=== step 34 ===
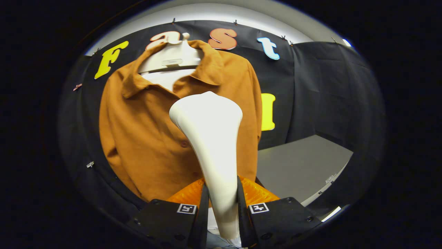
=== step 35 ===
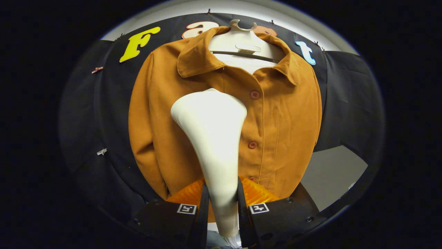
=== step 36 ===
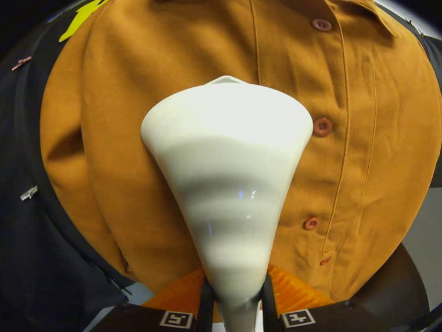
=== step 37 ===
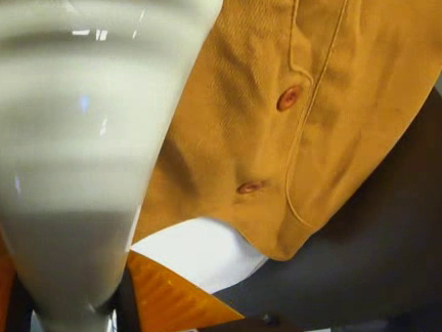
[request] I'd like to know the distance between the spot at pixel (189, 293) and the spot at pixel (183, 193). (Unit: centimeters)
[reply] 8.5 cm.
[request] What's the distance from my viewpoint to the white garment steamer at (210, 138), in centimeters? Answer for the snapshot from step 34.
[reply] 11.7 cm.
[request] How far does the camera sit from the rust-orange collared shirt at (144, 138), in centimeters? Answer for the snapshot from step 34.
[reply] 20.0 cm.
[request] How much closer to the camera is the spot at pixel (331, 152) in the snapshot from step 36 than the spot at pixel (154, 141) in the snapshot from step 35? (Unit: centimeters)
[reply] 4.3 cm.
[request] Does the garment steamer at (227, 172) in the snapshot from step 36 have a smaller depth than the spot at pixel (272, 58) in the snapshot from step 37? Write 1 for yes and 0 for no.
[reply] 1
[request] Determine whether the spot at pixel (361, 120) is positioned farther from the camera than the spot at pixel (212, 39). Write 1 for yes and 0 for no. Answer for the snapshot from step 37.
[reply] 1
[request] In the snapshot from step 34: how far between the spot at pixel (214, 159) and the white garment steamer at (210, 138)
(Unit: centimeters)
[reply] 2.6 cm.
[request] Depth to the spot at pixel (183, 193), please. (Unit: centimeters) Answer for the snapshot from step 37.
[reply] 19.0 cm.
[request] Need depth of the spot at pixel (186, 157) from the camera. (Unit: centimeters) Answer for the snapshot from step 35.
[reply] 18.2 cm.
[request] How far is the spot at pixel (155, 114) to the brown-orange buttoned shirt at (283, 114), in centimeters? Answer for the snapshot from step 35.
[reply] 22.2 cm.
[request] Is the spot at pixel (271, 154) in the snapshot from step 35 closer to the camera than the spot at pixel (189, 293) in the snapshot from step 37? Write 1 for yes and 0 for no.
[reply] 0
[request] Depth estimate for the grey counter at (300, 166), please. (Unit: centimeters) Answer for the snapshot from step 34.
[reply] 31.0 cm.
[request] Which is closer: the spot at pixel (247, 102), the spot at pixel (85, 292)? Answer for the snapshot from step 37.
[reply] The spot at pixel (85, 292).
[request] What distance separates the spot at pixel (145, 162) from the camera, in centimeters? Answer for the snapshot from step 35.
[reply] 16.6 cm.
